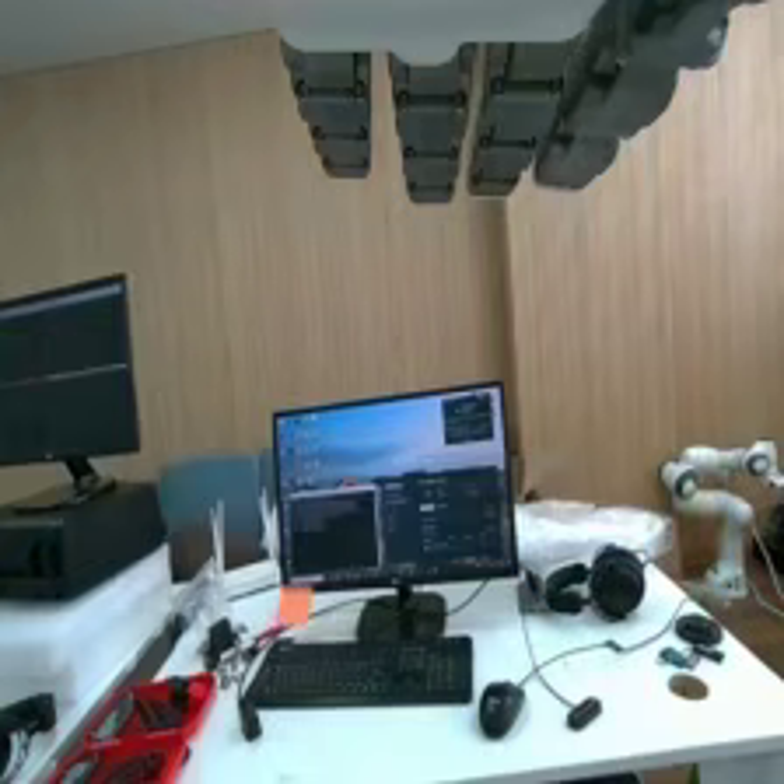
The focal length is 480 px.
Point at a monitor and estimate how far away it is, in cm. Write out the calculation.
Location: (400, 495)
Opposite edges: (283, 508), (509, 487)
Size in the image = sqrt((509 - 283)^2 + (508 - 487)^2) = 227 px
True size ≈ 52.3 cm
Distance from the camera = focal length * true size / size in the image = 480 * 52.3 / 227 = 110.6 cm
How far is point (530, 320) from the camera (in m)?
2.56
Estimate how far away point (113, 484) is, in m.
1.32
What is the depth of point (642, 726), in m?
0.75
